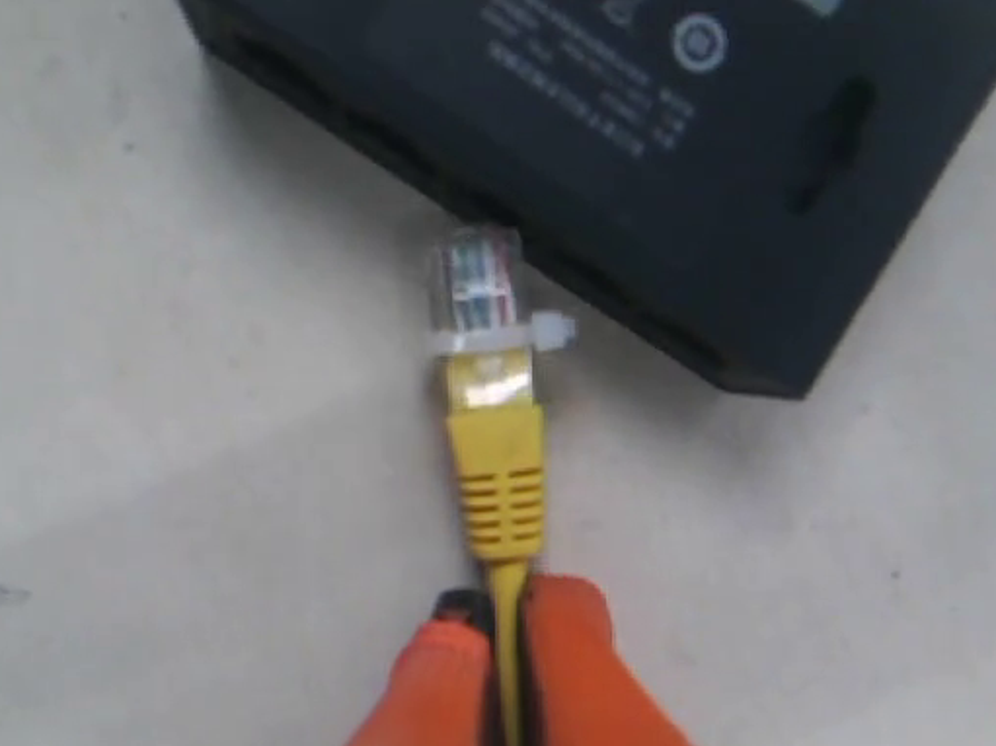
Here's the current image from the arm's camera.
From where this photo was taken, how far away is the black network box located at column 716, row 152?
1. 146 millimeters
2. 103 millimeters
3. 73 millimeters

2.

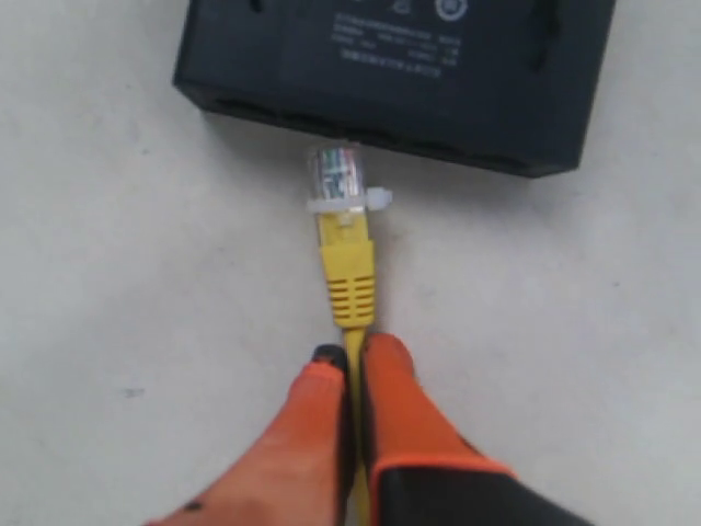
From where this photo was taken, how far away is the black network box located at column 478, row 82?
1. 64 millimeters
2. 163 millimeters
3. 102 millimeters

3.

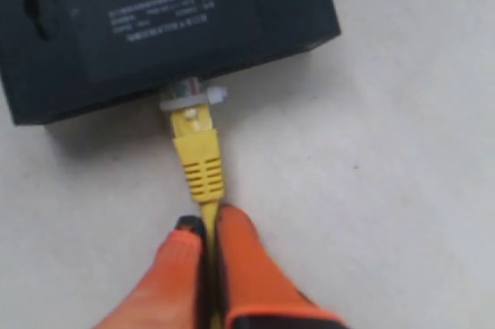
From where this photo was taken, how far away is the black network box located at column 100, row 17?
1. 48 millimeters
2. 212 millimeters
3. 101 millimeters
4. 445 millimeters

3.

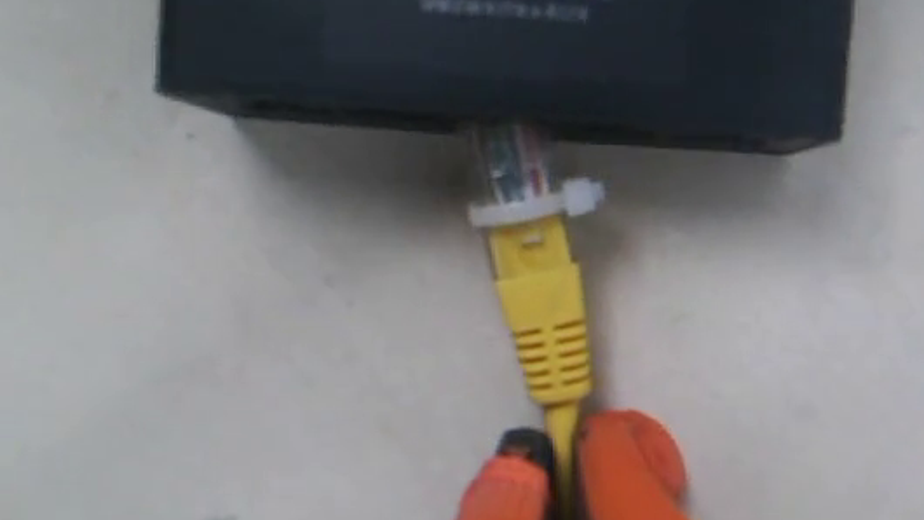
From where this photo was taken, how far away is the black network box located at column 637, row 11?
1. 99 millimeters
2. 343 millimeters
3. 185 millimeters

1.

